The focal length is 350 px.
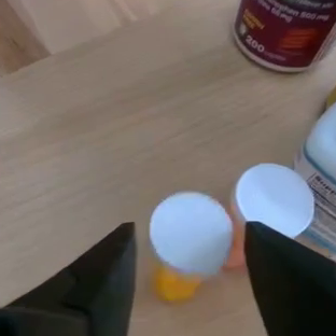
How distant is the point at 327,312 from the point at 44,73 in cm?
19.0

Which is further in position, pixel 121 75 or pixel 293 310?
pixel 121 75

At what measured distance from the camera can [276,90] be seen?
203 mm

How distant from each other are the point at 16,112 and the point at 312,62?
169mm

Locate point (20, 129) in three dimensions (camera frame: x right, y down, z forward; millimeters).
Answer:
(-79, -20, 185)

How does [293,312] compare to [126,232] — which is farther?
[126,232]

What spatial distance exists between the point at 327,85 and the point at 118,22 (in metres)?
0.164

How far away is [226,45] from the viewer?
0.217 meters

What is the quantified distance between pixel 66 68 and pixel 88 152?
0.189 feet

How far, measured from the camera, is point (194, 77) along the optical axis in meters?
0.206

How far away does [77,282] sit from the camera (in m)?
0.066

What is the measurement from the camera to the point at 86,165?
7.03 inches

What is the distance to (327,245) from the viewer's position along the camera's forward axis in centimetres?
15.9

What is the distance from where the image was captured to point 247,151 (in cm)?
18.5

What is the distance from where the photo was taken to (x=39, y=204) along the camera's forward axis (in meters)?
0.168

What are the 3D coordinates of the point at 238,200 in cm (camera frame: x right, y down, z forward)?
(2.3, 1.1, 11.2)
